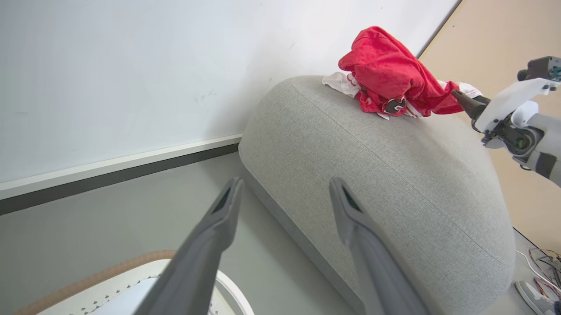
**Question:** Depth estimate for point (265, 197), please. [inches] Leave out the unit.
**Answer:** 20.4

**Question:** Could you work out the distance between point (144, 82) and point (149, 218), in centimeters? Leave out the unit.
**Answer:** 27.3

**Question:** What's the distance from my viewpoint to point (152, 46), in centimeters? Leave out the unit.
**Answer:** 34.0

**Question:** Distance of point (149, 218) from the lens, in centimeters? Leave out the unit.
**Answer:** 44.9

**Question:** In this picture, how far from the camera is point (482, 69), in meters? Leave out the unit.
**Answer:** 1.172

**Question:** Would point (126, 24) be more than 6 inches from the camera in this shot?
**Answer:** yes

